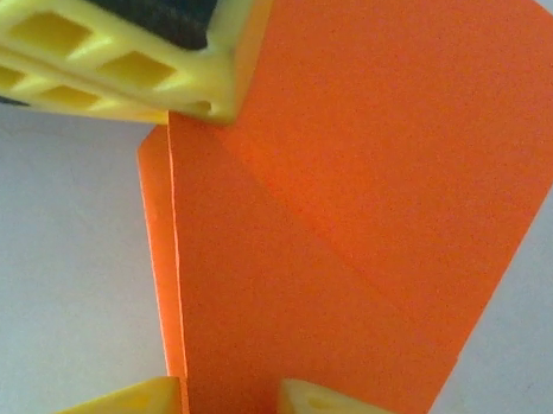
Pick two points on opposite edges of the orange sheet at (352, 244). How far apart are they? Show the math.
Real size ≈ 9.7 cm
Endpoints: (152, 135), (479, 313)
Apparent size = sqrt((479 - 152)^2 + (313 - 135)^2) = 372 px
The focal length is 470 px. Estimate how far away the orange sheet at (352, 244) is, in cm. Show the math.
Depth = focal length * real size / apparent size = 470 * 9.7 / 372 = 12.3 cm
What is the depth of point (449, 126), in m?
0.126
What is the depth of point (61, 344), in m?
0.115
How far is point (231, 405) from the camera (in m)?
0.105
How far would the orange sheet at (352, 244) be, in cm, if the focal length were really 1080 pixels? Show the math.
Depth = focal length * real size / apparent size = 1080 * 9.7 / 372 = 28.2 cm
